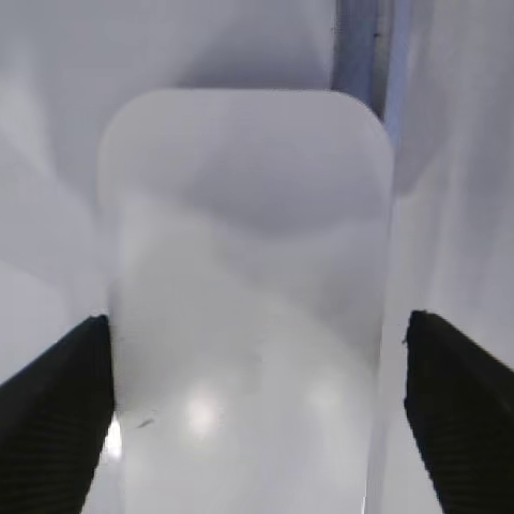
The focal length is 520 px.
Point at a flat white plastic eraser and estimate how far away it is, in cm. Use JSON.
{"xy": [246, 311], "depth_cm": 11.6}
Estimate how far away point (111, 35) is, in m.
0.13
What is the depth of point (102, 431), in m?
0.11
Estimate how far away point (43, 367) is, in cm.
9.3
